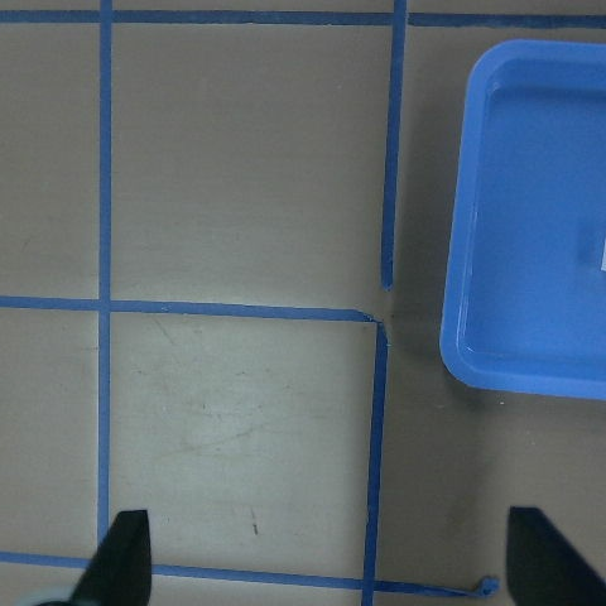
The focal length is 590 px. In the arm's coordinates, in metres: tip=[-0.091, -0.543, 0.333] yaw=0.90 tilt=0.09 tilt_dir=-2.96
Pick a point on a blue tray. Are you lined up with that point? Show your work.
Blue tray: pixel (573, 154)
Going straight down, the gripper lands at: (329, 349)
Error right in the image ≈ 0.199 m
Error up in the image ≈ 0.155 m
Image right, in the arm's axes = (cos(yaw), sin(yaw)) = (cos(0.90), sin(0.90)) = (0.622, 0.783)
Image up, in the arm's axes = (-sin(yaw), cos(yaw)) = (-0.783, 0.622)
Move = error right * image right + error up * image up = 0.199 * (0.622, 0.783) + 0.155 * (-0.783, 0.622) = (0.002, 0.252) m
Goal = tip + move = (-0.091, -0.543) + (0.002, 0.252) = (-0.089, -0.291) m
Length of the move = sqrt(0.002^2 + 0.252^2) = 0.252 m
Lined up (within 0.02 m)? 0.252 >= 0.02, so no
